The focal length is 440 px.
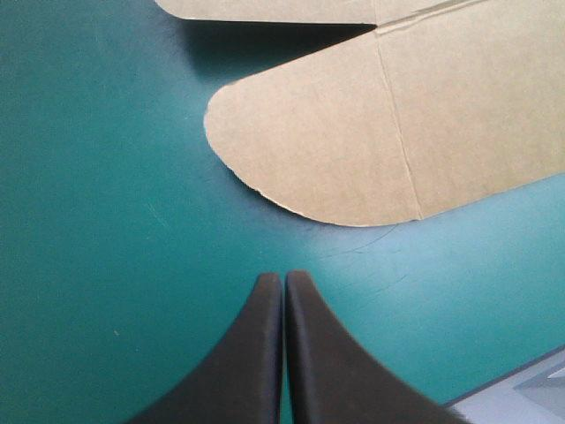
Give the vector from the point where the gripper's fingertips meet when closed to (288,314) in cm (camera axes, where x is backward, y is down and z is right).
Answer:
(2.3, -0.4, 0.1)

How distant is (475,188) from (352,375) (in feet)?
0.611

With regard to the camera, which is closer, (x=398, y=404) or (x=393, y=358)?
(x=398, y=404)

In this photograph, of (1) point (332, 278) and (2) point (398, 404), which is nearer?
(2) point (398, 404)

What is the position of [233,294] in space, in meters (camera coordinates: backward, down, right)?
(-0.232, 0.055, -0.024)

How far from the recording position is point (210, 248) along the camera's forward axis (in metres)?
0.234

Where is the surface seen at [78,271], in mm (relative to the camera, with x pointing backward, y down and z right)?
(-231, 43, -105)

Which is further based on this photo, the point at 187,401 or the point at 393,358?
the point at 393,358

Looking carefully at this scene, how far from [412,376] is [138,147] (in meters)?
0.190

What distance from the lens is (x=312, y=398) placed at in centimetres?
6.3

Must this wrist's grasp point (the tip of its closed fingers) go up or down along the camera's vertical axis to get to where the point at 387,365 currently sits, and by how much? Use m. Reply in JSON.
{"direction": "down", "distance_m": 0.060}

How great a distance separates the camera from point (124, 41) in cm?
24.7

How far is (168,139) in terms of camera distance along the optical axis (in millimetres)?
241

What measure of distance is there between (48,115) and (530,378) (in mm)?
293

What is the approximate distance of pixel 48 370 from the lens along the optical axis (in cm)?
22.4

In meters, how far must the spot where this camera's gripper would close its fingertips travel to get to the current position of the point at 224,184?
0.128

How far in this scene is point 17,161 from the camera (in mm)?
237

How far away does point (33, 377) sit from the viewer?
0.734 ft

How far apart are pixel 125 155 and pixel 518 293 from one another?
0.224 metres

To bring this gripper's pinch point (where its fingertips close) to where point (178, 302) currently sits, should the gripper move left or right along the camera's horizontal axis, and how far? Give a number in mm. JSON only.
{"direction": "left", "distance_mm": 54}

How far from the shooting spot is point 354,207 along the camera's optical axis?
22.6 centimetres

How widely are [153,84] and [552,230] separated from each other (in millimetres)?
233

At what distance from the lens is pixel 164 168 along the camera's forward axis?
0.239 meters

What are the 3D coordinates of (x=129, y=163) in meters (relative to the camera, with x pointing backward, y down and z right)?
(-0.239, -0.014, -0.081)

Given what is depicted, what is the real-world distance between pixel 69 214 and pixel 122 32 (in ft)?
0.345
